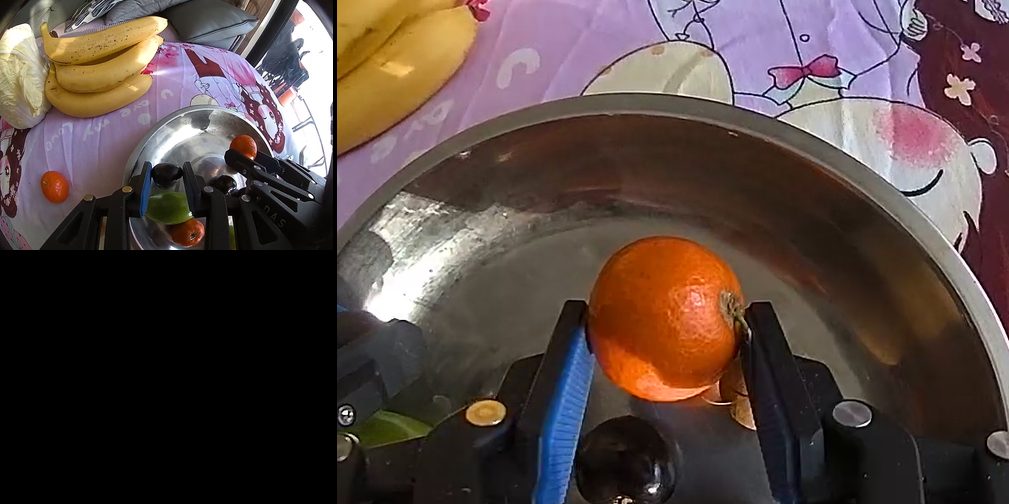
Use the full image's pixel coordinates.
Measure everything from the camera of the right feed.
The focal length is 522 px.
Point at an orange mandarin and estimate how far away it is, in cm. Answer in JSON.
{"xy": [664, 317], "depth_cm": 10.2}
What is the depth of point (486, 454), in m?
0.070
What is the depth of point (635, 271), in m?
0.109
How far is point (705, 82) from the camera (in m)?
0.189
